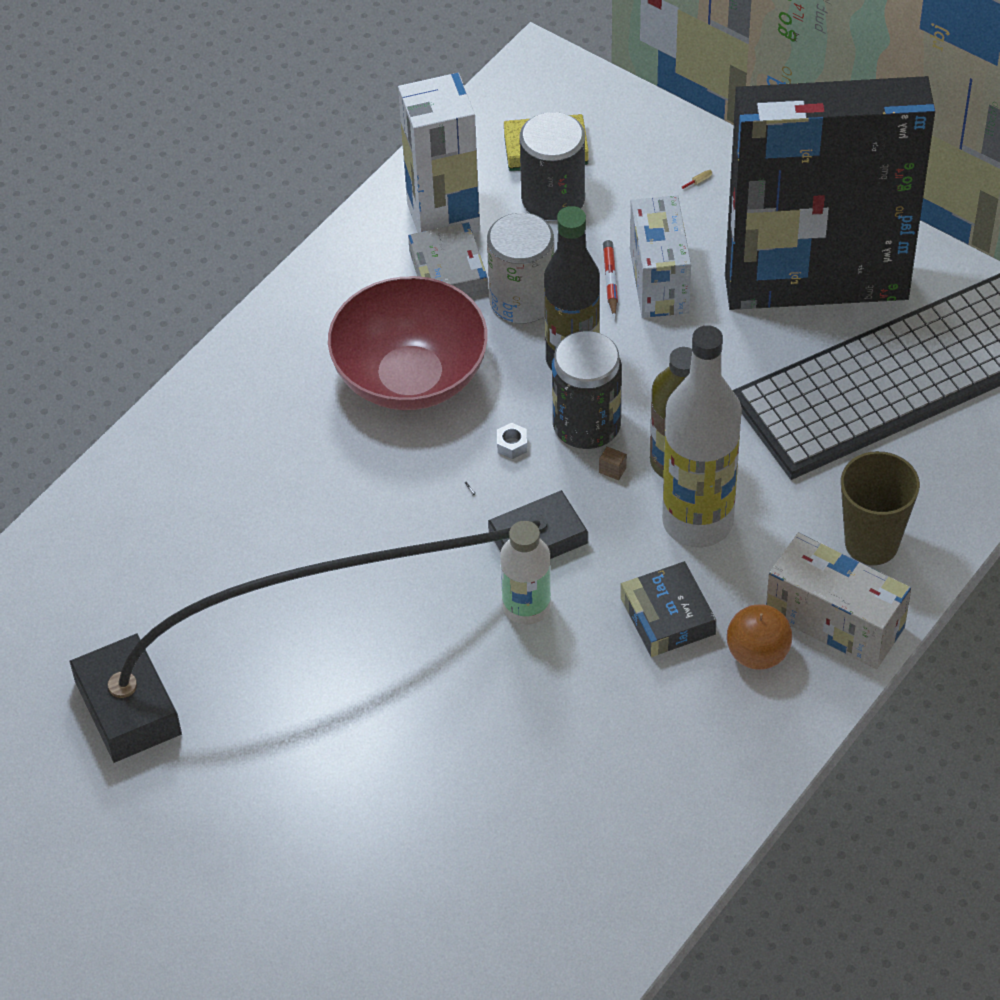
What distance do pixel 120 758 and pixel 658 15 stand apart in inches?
51.04

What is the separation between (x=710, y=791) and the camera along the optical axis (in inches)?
110.69

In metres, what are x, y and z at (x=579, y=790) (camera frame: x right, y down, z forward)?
(0.079, 0.288, 2.816)

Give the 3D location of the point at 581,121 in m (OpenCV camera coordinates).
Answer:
(0.095, -0.443, 3.322)

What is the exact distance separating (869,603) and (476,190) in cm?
69.7

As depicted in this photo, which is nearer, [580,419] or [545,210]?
[580,419]

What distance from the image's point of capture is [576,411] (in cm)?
301.0

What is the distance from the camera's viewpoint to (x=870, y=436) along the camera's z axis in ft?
10.009

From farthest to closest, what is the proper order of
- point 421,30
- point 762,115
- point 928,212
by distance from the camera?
point 421,30
point 928,212
point 762,115

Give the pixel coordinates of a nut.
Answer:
[508,434]

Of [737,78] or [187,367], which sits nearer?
[187,367]

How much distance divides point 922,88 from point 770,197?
7.83 inches

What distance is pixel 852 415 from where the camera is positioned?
10.054ft

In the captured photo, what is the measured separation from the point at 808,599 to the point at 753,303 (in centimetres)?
44.1

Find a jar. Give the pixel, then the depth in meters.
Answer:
[586,390], 2.984 meters

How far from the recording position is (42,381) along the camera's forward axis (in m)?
4.082

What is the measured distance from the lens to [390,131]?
14.295 ft

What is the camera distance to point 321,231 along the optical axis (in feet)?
10.707

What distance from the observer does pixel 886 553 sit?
2950mm
